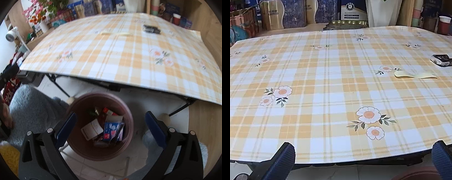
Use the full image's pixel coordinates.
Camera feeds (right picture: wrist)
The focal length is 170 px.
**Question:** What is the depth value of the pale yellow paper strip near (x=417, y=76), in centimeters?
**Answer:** Close to 37.3 centimeters.

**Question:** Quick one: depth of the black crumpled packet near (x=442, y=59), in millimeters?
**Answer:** Its depth is about 413 millimeters.

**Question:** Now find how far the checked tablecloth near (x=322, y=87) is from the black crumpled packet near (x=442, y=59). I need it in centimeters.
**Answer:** approx 34.1 centimeters

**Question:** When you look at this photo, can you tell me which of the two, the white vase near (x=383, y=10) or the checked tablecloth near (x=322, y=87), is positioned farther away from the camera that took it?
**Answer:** Farther: the white vase

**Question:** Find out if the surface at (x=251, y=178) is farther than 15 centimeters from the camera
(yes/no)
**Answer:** no

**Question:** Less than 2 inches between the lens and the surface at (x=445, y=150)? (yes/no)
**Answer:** no

